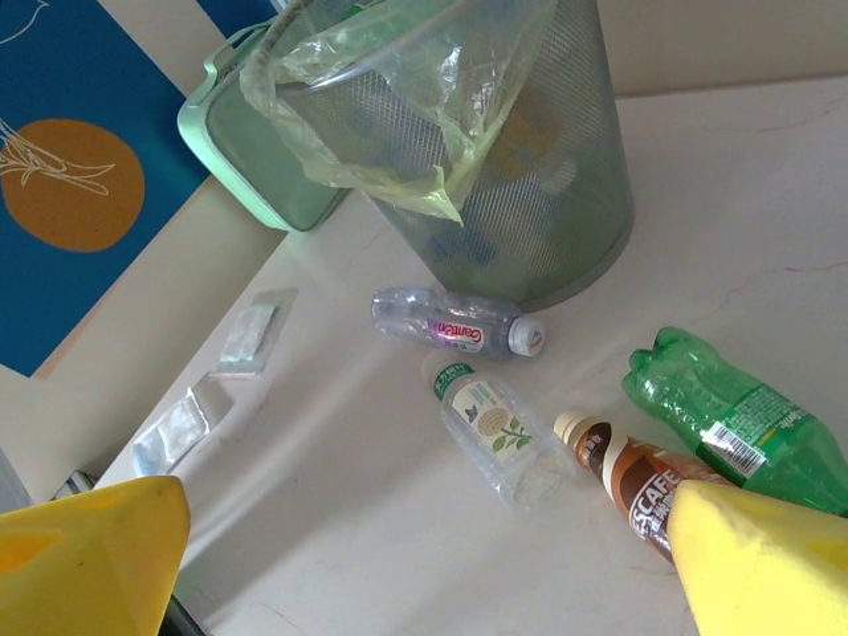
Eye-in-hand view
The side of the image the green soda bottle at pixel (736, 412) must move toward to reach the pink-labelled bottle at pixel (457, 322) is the left.
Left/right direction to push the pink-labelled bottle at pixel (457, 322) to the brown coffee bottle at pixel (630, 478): right.
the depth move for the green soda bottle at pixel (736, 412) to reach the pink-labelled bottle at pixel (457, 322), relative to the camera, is farther
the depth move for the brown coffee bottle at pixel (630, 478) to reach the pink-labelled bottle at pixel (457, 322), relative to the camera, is farther
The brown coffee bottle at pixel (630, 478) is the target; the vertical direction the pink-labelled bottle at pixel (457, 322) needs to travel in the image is down.
